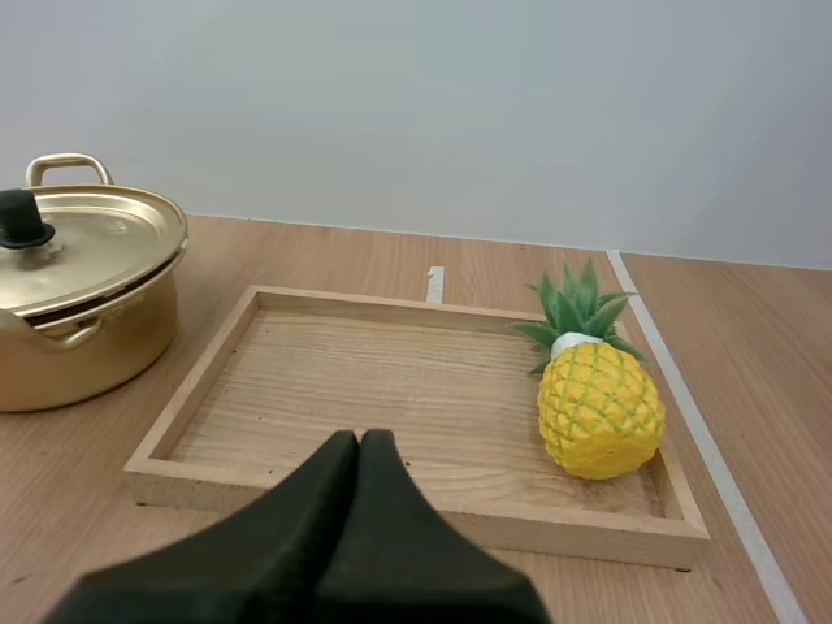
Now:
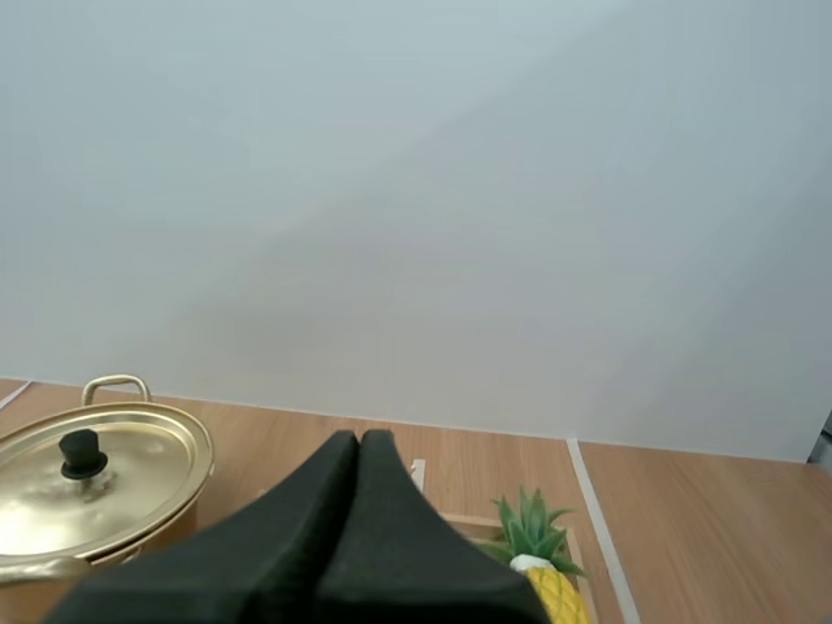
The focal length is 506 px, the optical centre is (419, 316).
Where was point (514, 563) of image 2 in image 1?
[558, 342]
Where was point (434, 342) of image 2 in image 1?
[454, 127]
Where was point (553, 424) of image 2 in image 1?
[592, 232]
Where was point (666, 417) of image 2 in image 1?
[726, 221]
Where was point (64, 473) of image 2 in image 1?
[1, 242]
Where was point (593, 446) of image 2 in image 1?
[637, 257]
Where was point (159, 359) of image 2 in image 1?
[129, 162]
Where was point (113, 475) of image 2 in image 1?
[63, 247]
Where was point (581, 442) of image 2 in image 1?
[624, 253]
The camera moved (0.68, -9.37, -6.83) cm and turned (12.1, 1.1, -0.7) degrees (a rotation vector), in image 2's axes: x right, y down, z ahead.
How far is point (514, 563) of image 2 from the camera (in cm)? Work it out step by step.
Match in image 1: (558, 342)
Lens distortion: small
Corrected for the turn = (558, 342) rotated by (-12.1, -1.1, 0.7) degrees = (551, 453)
Disparity in y = 453 − 563 = -110 px
Pixels from centre = 453 − 316 = 137 px
Depth = (focal length × move down − pixels from centre × move ahead) / disparity = (506 × (-9.37) − 137 × (-6.83)) / (-110) = (-4741.22 − (-935.71)) / (-110) = -3805.51 / (-110) = 34.6 cm
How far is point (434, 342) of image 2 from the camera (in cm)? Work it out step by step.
Match in image 1: (454, 127)
Lens distortion: small
Corrected for the turn = (454, 127) rotated by (-12.1, -1.1, 0.7) degrees = (444, 242)
Disparity in y = 242 − 342 = -100 px
Pixels from centre = 242 − 316 = -74 px
Depth = (focal length × move down − pixels from centre × move ahead) / disparity = (506 × (-9.37) − (-74) × (-6.83)) / (-100) = (-4741.22 − 505.42) / (-100) = -5246.64 / (-100) = 52.5 cm
